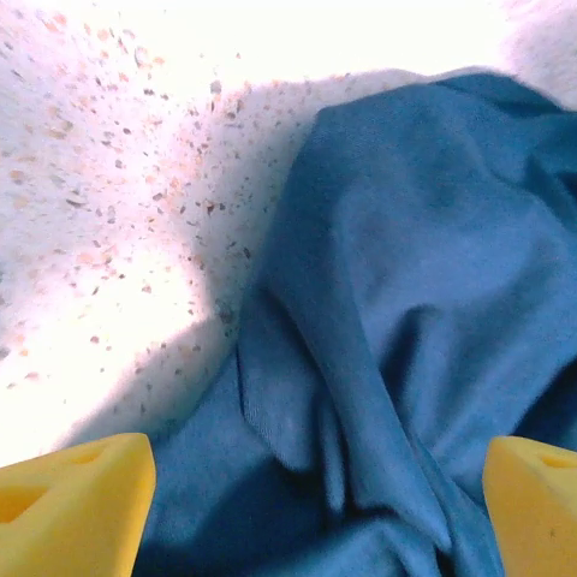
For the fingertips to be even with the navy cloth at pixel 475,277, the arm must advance 7.9 centimetres.
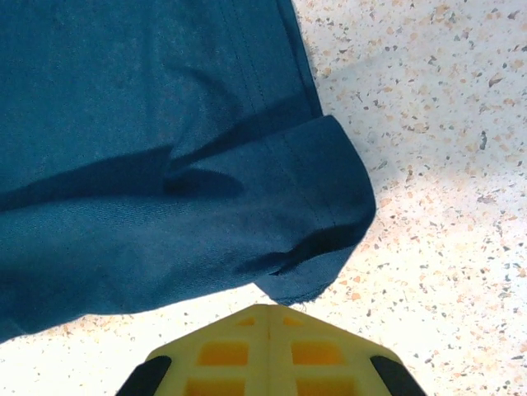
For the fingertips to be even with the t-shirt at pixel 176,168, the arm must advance 7.9 centimetres.
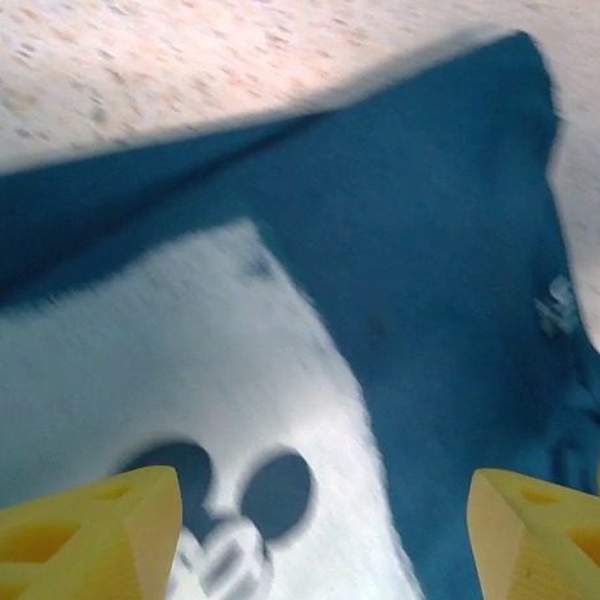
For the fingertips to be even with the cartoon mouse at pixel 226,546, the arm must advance 2.1 centimetres.
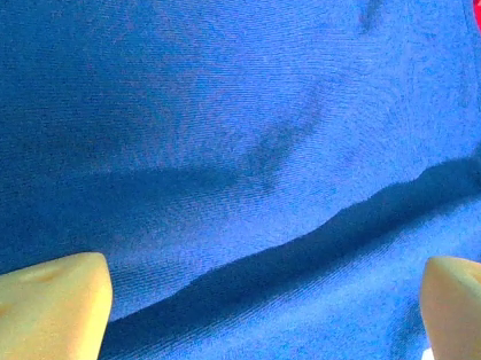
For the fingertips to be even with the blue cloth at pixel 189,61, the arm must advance 5.5 centimetres.
